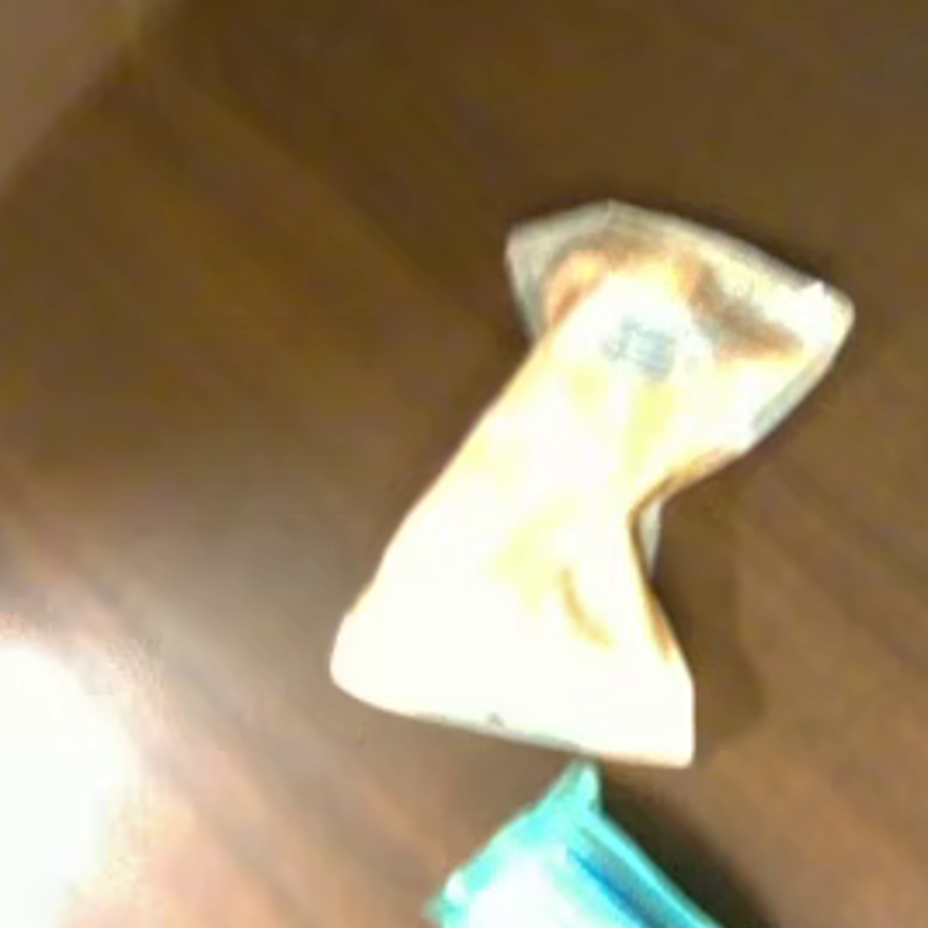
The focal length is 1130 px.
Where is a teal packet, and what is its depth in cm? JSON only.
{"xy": [557, 901], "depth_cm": 40.8}
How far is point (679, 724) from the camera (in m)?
0.426
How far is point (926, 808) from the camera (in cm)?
43.0
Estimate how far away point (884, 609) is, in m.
0.442
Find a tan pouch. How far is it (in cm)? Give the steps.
Location: (505, 637)
Edges: (501, 732), (688, 223)
Size in pixels = √((688 − 501)² + (732 − 223)²) = 542 px
Real size ≈ 21.8 cm
Distance = focal length × real size ÷ size in pixels = 1130 × 21.8 ÷ 542 = 45.5 cm
